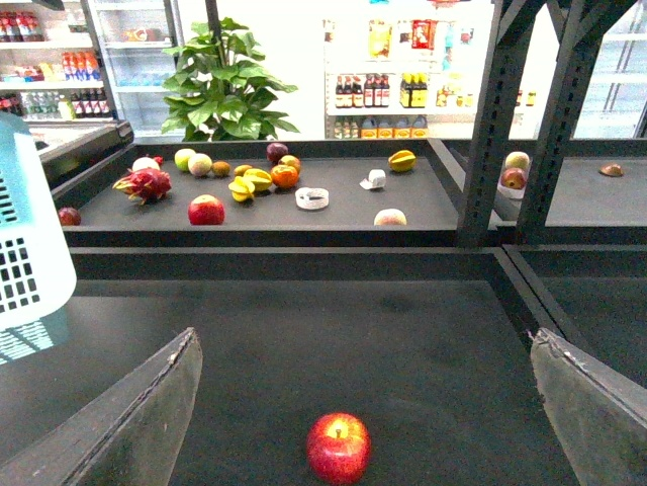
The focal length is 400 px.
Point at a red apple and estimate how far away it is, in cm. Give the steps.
Position in the image: (338, 448)
Edges: (306, 448), (369, 448)
Apparent span = 369 - 306 = 63 px
Actual span ~ 7.3 cm
Distance = focal length * actual span / apparent span = 400 * 7.3 / 63 = 46.3 cm
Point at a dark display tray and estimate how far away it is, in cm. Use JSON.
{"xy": [398, 338], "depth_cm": 70.0}
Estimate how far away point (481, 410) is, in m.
0.574
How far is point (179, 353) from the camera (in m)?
0.085
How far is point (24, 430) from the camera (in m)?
0.552
